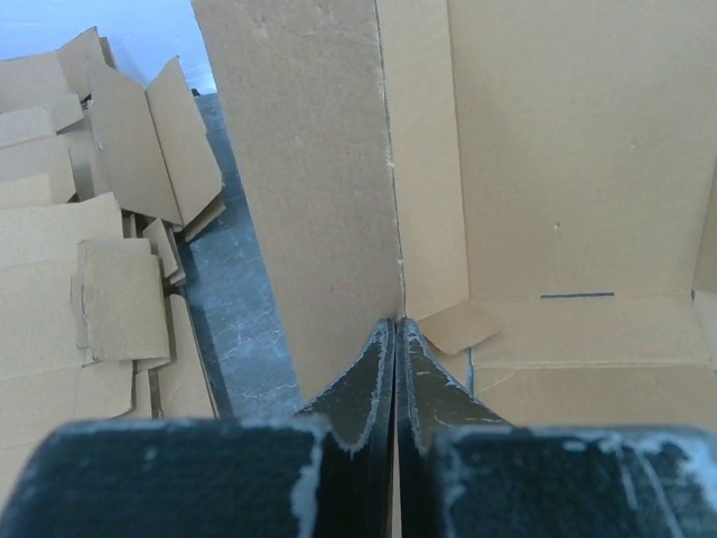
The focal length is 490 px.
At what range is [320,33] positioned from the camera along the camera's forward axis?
116 mm

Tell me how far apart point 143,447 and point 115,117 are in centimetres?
47.9

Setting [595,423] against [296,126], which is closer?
[296,126]

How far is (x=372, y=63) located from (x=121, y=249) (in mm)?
314

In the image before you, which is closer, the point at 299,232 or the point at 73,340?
the point at 299,232

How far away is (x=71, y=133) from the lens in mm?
471

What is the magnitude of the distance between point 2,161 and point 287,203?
0.432m

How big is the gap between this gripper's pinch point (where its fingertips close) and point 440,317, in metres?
0.254

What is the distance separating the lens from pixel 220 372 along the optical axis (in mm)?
384

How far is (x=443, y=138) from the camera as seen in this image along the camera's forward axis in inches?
12.93

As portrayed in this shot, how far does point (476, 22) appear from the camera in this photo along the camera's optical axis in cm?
29.0

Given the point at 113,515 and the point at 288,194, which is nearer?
the point at 113,515

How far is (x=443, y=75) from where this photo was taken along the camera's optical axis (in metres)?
0.308

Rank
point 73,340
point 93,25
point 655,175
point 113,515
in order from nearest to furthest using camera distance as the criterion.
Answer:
point 113,515, point 655,175, point 73,340, point 93,25

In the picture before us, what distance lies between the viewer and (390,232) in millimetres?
139

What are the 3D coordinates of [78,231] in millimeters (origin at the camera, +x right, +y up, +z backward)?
(-219, 30, -402)

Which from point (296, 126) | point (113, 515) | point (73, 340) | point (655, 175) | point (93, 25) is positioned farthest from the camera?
point (93, 25)

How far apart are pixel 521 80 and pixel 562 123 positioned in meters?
0.042

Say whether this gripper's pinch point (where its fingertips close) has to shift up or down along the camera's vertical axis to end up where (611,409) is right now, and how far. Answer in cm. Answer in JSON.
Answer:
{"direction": "down", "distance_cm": 8.2}

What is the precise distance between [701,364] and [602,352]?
7.2 cm

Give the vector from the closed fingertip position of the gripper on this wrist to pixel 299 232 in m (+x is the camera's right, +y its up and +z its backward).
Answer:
(-0.029, 0.030, 0.002)

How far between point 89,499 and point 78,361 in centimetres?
37.4

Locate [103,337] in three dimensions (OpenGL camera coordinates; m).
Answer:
(-0.165, -0.045, -0.330)

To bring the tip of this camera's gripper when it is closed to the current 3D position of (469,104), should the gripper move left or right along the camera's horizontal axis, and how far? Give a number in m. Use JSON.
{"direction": "right", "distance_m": 0.063}

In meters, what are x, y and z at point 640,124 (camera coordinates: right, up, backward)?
(0.188, 0.096, -0.305)

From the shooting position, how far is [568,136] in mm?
318

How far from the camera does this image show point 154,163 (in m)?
0.450
